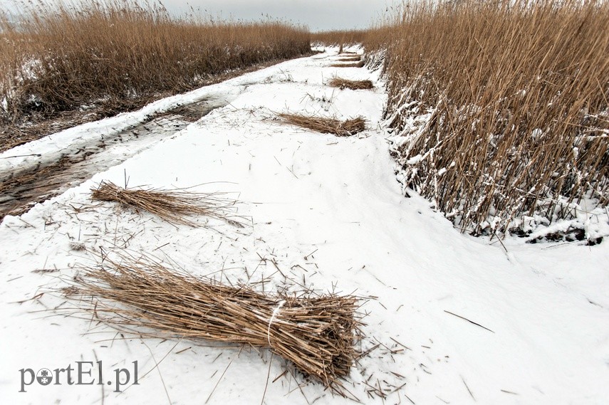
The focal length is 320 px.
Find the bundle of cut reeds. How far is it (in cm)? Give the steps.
Position in the image: (224, 314)
Opposite edges: (76, 280), (356, 342)
Size in pixels = √((356 − 76)² + (342 − 280)²) = 287 px
Real size ≈ 145.0 cm
Depth = focal length × real size / size in pixels = 320 × 145.0 / 287 = 161.7 cm
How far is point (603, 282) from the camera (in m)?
2.032
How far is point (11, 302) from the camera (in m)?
1.679
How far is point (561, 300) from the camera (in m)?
1.976
